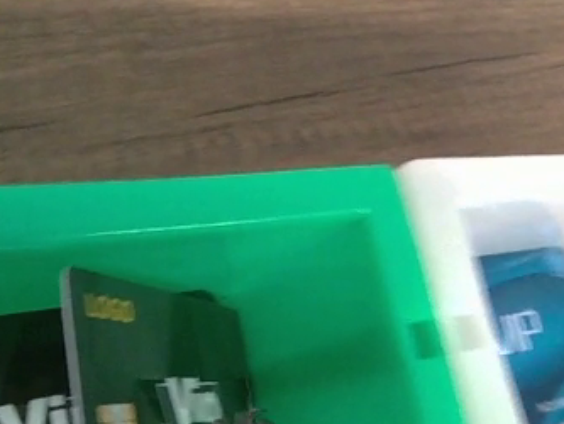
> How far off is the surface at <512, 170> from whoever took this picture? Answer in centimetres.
Roughly 14.8 centimetres
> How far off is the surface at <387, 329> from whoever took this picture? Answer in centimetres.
Roughly 12.5 centimetres
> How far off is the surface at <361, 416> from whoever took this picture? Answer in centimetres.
Roughly 13.4 centimetres
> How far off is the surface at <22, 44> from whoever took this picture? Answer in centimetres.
Roughly 19.4 centimetres
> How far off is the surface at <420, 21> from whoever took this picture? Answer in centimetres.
Roughly 26.9 centimetres
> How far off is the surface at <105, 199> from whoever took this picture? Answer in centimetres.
Roughly 10.7 centimetres
